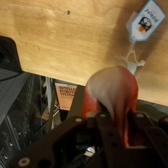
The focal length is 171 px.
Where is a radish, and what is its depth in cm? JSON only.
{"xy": [113, 86], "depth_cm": 15.6}
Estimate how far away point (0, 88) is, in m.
1.068
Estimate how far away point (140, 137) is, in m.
0.112
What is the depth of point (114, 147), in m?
0.086
